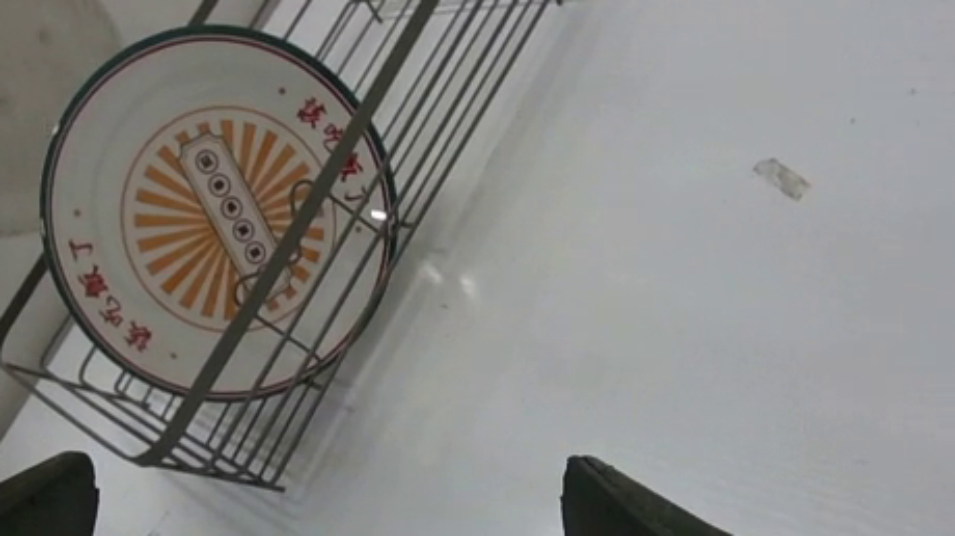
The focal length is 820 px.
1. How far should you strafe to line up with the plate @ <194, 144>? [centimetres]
left: 8.3
